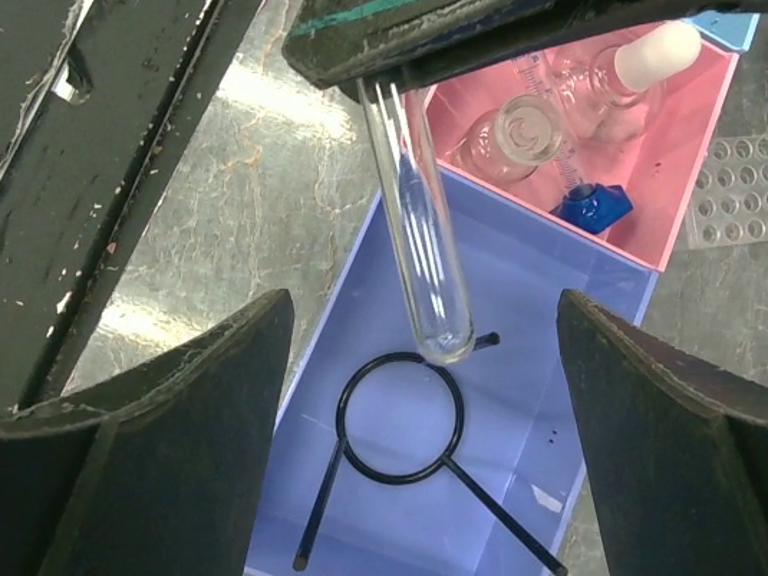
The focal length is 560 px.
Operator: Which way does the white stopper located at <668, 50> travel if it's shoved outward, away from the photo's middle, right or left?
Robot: right
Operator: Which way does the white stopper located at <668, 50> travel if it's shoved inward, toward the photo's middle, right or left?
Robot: left
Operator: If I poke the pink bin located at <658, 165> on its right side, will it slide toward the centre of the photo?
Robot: yes
